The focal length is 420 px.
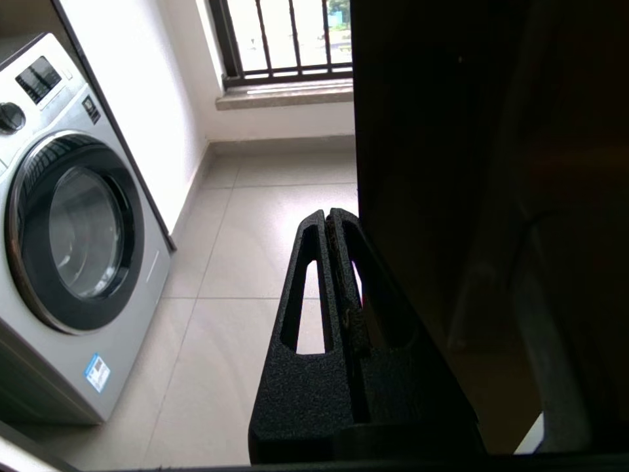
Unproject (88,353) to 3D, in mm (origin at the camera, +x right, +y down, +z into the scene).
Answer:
(-590, 306, 1068)

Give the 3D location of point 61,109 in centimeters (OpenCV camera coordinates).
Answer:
(-61.7, -30.9, 99.5)

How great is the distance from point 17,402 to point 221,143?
1345mm

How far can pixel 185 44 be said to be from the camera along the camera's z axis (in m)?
1.743

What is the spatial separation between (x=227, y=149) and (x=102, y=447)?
4.477 feet

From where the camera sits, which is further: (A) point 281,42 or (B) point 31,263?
(A) point 281,42

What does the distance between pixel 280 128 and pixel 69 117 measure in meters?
1.025

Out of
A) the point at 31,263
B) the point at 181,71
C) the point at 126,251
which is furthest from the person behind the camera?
the point at 181,71

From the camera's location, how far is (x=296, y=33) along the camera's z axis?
1.788 meters

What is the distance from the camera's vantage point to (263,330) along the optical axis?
1.346 metres

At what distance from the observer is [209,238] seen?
65.57 inches

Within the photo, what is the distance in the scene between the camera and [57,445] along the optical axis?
1173 millimetres

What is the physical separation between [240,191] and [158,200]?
1.263 ft

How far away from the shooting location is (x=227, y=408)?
46.90 inches

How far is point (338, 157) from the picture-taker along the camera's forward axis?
6.199 feet

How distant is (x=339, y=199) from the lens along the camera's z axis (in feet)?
5.569

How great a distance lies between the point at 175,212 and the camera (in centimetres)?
169.3

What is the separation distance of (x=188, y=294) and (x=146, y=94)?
2.416 ft

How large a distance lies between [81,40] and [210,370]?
3.352 ft

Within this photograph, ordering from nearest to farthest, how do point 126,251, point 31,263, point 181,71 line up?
1. point 31,263
2. point 126,251
3. point 181,71

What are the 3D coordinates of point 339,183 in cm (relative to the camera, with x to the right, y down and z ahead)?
(10.2, -22.4, 178.5)

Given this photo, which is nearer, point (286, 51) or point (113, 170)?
point (113, 170)
